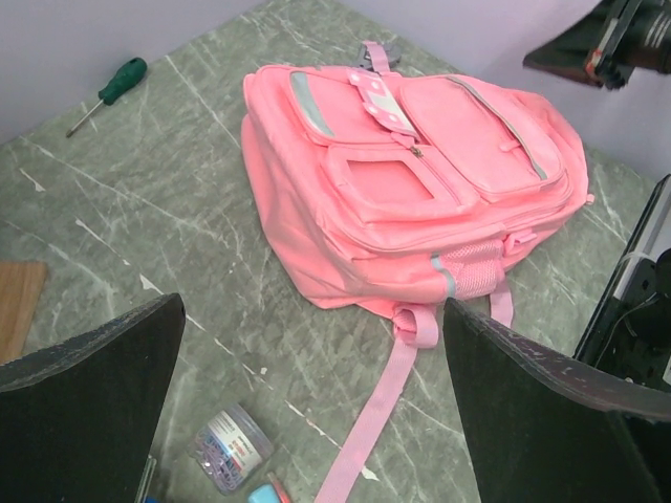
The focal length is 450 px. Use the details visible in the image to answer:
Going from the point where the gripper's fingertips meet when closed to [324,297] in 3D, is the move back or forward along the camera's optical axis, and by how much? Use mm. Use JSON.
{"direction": "forward", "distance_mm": 331}

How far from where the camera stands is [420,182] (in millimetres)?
480

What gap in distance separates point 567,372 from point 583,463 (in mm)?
22

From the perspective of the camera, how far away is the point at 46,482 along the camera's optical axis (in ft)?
0.257

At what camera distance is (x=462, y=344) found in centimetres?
12.8

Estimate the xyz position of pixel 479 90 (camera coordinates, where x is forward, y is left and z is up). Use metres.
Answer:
(0.602, -0.191, 0.214)

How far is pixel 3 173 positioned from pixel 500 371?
25.22 inches

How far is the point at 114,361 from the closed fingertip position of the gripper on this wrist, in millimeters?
64

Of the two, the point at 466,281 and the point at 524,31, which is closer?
the point at 466,281

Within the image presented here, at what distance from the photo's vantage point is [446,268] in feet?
1.516

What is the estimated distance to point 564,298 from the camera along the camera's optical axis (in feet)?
1.820

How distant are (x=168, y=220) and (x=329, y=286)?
22.5cm

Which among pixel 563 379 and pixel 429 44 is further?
pixel 429 44

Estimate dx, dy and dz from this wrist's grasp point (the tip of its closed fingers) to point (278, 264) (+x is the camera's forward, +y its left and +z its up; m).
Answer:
(0.379, 0.059, 0.003)

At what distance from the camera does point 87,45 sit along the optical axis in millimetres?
587

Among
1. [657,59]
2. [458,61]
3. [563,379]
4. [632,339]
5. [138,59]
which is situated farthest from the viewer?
[458,61]

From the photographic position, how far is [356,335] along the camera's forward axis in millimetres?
495

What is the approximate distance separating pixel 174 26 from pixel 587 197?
62.9 centimetres

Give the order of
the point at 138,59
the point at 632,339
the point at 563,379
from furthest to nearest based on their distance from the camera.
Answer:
the point at 138,59, the point at 632,339, the point at 563,379

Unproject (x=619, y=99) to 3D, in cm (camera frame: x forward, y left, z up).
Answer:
(66.4, -41.6, 22.4)

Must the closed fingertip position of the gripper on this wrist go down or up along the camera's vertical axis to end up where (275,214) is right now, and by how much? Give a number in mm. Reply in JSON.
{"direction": "up", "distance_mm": 58}

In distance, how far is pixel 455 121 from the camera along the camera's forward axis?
56.3 cm

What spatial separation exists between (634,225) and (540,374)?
669 mm

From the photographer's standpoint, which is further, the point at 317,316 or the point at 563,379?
the point at 317,316

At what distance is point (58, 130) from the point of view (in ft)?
1.938

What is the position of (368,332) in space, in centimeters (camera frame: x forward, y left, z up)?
(49.9, -3.6, -8.9)

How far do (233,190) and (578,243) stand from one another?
45.9 cm
